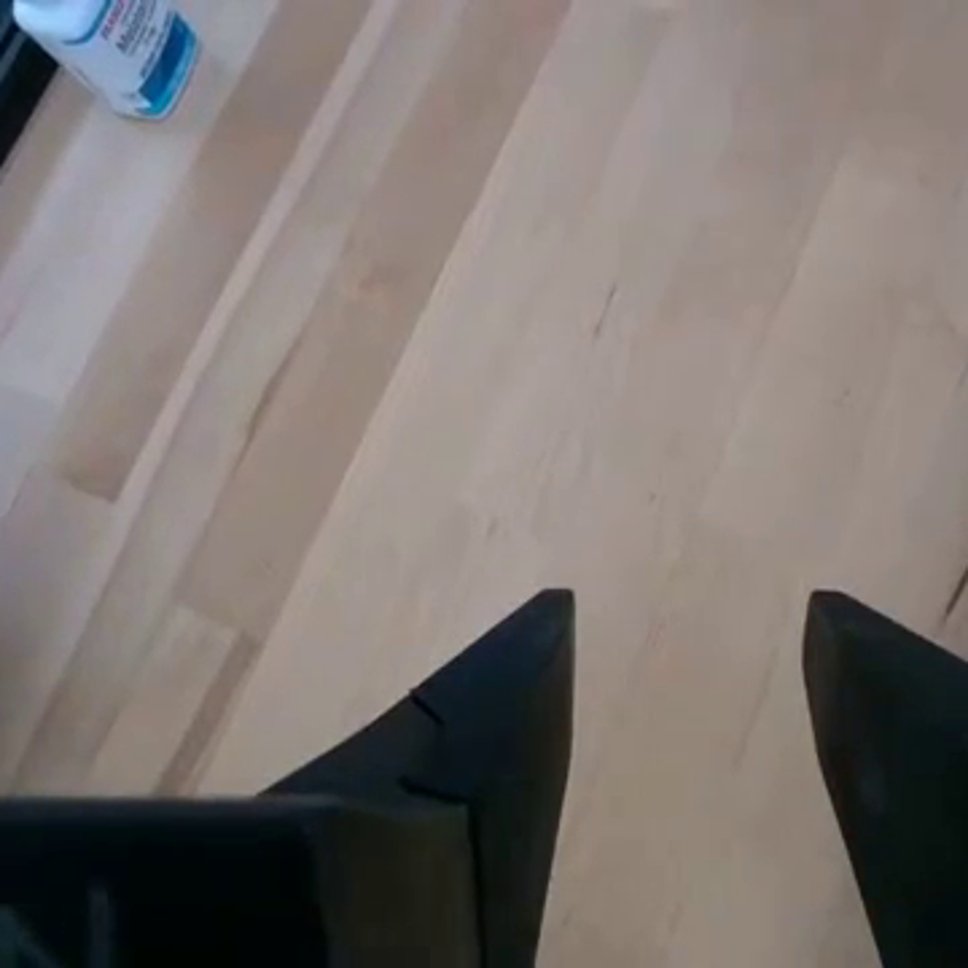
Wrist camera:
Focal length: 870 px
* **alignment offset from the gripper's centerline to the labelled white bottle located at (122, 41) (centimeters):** left: 22.7, then up: 11.3
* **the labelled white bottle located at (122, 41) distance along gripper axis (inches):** 12.9
